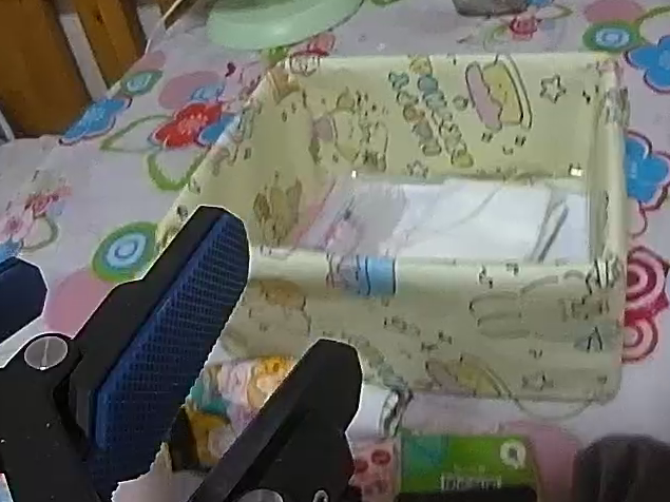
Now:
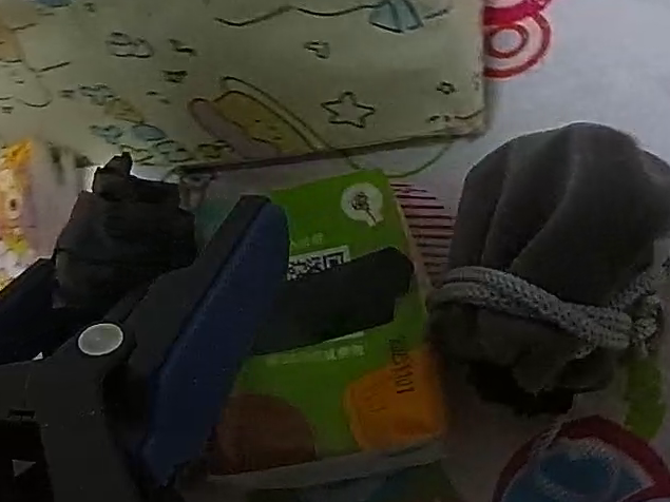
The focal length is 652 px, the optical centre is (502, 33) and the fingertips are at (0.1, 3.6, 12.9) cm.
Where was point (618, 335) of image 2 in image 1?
out of view
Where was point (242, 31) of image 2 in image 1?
[493, 338]
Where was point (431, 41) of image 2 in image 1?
[604, 357]
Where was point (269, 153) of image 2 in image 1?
[465, 392]
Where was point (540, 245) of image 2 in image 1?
out of view
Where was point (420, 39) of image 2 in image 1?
[598, 356]
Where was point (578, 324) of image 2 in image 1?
out of view
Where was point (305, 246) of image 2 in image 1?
[472, 471]
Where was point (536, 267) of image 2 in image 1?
out of view
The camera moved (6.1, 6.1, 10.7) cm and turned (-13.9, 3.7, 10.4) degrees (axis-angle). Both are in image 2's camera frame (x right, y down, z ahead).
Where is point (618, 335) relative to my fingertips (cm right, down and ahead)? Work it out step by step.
Same point in image 1: out of view, so can't triangulate
Depth by eye ≈ 11.4 cm
Right of the camera ≈ 2.2 cm
Down from the camera ≈ 5.8 cm
From the fingertips = (right, down, depth) − fingertips = (2.2, 5.8, 11.4) − (0.1, 3.6, 12.9) = (2.1, 2.2, -1.5) cm
Between the fingers? maybe
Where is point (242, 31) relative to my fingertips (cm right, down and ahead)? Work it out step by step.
Same point in image 1: (493, 338)
Lens distortion: too large to triangulate
Depth by eye ≈ 15.3 cm
Right of the camera ≈ -6.5 cm
Down from the camera ≈ -0.1 cm
From the fingertips = (right, down, depth) − fingertips = (-6.5, -0.1, 15.3) − (0.1, 3.6, 12.9) = (-6.6, -3.7, 2.4) cm
Between the fingers? no
